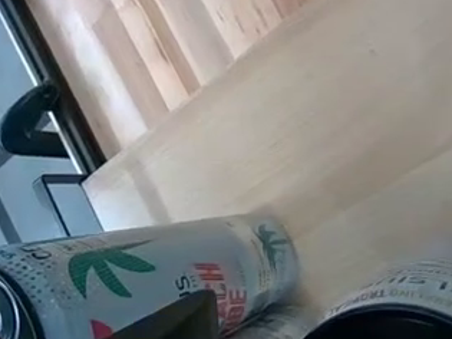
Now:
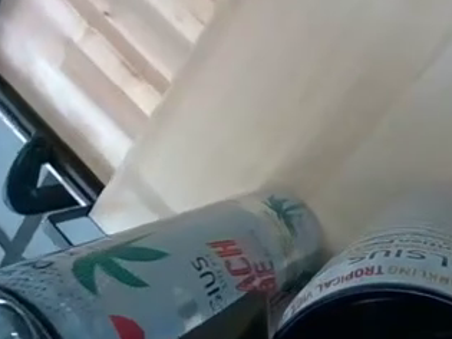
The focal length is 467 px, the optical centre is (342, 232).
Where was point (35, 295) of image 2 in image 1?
[29, 285]
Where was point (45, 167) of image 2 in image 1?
[46, 114]
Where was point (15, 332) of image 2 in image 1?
out of view
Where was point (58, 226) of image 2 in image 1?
[49, 187]
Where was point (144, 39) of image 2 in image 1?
[182, 26]
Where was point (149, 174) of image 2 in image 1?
[152, 165]
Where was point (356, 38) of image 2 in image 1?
[382, 107]
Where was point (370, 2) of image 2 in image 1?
[404, 80]
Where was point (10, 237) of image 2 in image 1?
out of view
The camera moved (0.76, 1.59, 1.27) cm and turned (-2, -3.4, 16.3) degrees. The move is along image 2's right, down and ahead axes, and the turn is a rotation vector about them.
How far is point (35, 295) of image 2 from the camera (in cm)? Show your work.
Same point in image 1: (29, 285)
Lens distortion: too large to triangulate
Depth ≈ 11.5 cm
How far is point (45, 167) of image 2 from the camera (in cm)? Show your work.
Same point in image 1: (46, 114)
Lens distortion: too large to triangulate
Depth ≈ 48.4 cm
